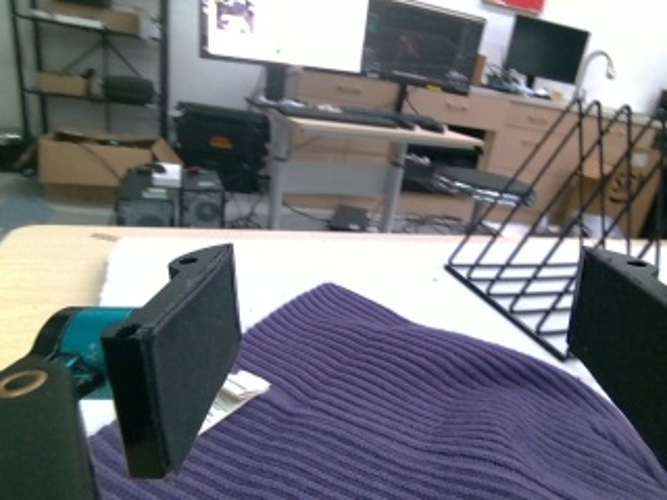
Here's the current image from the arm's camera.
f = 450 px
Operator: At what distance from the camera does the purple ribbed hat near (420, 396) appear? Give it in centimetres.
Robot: 23.5 centimetres
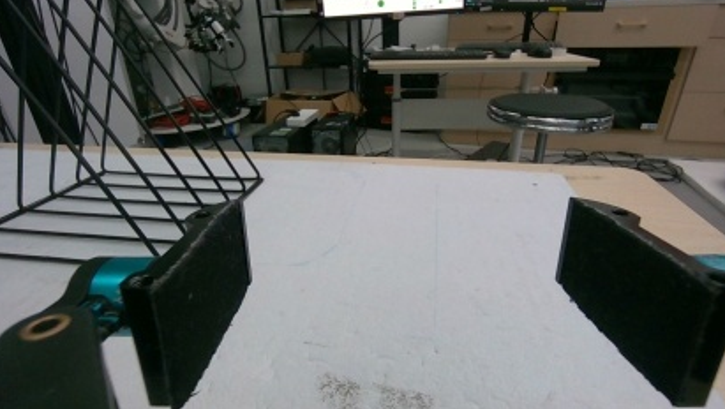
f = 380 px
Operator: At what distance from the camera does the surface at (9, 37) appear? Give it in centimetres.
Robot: 109.5 centimetres
